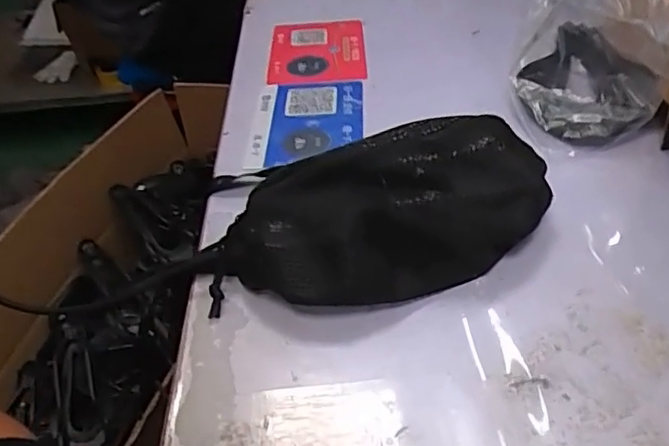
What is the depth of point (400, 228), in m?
0.42
